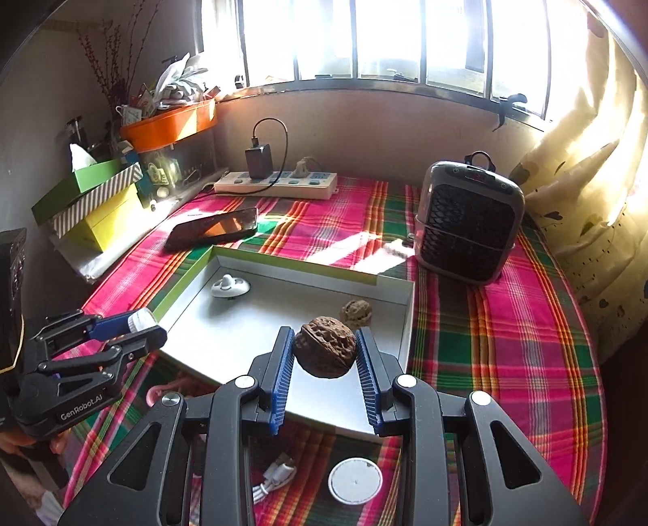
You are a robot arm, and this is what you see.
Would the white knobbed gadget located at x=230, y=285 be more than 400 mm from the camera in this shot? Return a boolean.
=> False
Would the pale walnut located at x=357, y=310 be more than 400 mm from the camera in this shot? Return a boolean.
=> False
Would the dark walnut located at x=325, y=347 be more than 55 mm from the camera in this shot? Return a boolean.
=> True
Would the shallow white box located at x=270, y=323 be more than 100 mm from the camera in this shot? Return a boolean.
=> True
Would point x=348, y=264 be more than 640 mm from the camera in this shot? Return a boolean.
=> False
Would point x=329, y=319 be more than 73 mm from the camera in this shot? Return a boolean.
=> True
